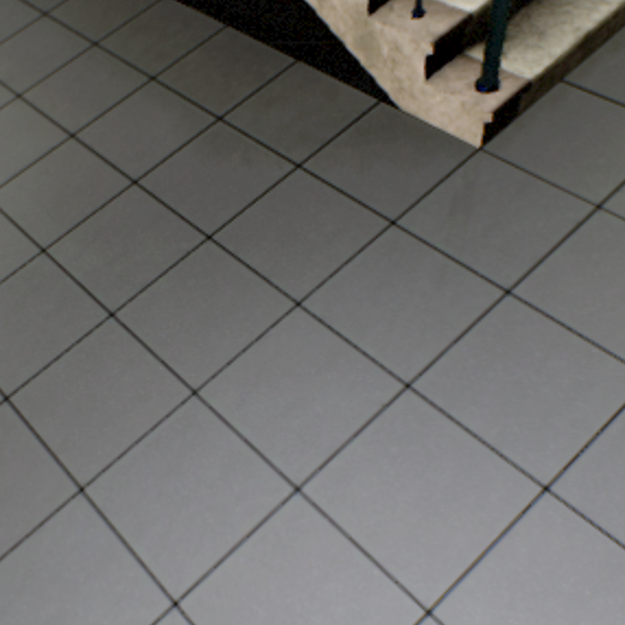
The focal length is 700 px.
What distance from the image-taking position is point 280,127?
313 centimetres

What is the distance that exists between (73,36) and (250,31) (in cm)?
98

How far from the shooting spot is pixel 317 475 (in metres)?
2.17

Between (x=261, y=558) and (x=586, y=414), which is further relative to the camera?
(x=586, y=414)

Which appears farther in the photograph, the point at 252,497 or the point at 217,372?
the point at 217,372

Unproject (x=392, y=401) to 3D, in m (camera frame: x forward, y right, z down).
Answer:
(2.31, 0.24, 0.29)

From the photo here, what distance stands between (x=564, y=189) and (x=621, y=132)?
1.19ft

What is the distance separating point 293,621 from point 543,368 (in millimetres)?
1112

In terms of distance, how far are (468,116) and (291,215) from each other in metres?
0.76

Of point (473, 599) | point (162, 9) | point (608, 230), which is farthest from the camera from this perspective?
point (162, 9)

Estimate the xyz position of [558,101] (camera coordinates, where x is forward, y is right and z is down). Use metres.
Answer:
(3.07, 0.94, -0.83)

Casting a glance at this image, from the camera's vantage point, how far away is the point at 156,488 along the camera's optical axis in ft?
7.11

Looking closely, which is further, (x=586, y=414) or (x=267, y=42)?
(x=267, y=42)

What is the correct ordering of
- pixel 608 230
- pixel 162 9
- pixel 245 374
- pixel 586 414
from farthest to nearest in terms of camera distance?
pixel 162 9 → pixel 608 230 → pixel 245 374 → pixel 586 414

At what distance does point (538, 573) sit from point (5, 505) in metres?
1.63

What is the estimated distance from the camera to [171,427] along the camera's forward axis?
229 cm

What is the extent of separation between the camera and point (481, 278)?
2.57m

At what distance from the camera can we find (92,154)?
124 inches

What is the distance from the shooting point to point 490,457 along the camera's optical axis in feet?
7.15

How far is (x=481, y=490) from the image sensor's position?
2123 millimetres

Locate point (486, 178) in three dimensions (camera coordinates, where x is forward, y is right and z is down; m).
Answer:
(2.86, 0.63, -0.50)

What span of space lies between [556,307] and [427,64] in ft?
3.55

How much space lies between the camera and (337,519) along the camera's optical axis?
2.09 m
